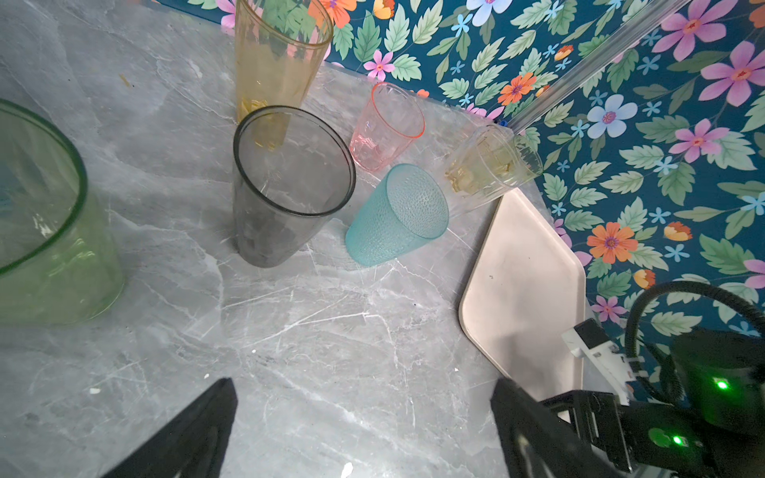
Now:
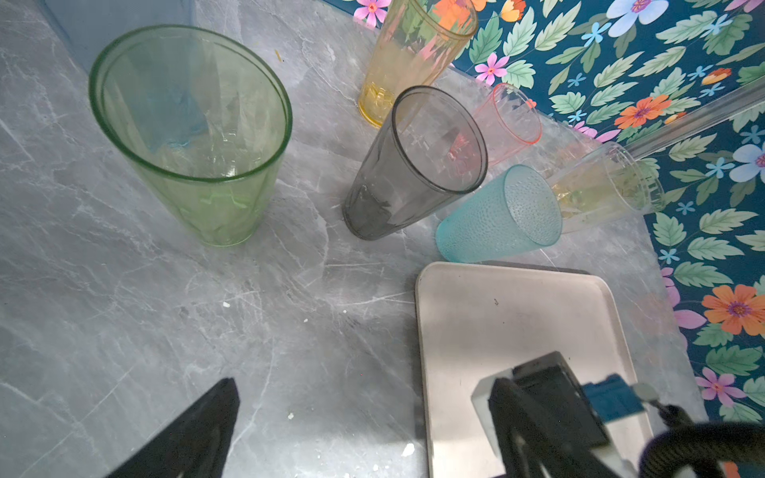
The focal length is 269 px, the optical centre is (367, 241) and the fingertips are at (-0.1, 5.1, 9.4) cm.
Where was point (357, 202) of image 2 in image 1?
[245, 231]
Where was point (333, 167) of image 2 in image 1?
[217, 197]
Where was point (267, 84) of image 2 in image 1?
[40, 133]
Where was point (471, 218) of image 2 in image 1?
[367, 223]
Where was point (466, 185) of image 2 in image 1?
[335, 204]
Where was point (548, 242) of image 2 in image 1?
[437, 233]
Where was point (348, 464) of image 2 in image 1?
out of view
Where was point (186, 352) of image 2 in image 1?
[43, 467]
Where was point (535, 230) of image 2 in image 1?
[423, 224]
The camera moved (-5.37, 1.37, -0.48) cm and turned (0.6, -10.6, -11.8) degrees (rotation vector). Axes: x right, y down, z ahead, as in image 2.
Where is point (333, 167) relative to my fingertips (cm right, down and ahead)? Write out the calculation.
Same point in image 1: (217, 197)
Lens distortion: small
Corrected for the turn = (217, 197) rotated by (-0.6, 10.6, 11.8) degrees = (287, 181)
Disparity in x = 287 − 333 = -46 px
Pixels from centre = 287 − 367 = -80 px
Depth = (focal length × move right − pixels from centre × move ahead) ÷ disparity = (269 × (-5.37) − (-80) × (-0.48)) ÷ (-46) = (-1444.53 − 38.4) ÷ (-46) = -1482.93 ÷ (-46) = 32.2 cm
Right of the camera ≈ -4.1 cm
Down from the camera ≈ -8.3 cm
Offset = (right, down, depth) − fingertips = (-4.1, -8.3, 32.2) − (-0.1, 5.1, 9.4) = (-4.0, -13.4, 22.8) cm
Is that point where the fingertips would close? no
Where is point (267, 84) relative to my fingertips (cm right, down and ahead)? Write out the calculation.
Same point in image 1: (40, 133)
Lens distortion: small
Corrected for the turn = (40, 133) rotated by (-0.6, 10.6, 11.8) degrees = (164, 105)
Disparity in x = 164 − 267 = -103 px
Pixels from centre = 164 − 367 = -203 px
Depth = (focal length × move right − pixels from centre × move ahead) ÷ disparity = (269 × (-5.37) − (-203) × (-0.48)) ÷ (-103) = (-1444.53 − 97.44) ÷ (-103) = -1541.97 ÷ (-103) = 15.0 cm
Right of the camera ≈ -5.6 cm
Down from the camera ≈ -8.2 cm
Offset = (right, down, depth) − fingertips = (-5.6, -8.2, 15.0) − (-0.1, 5.1, 9.4) = (-5.5, -13.3, 5.6) cm
Is that point where the fingertips would close? no
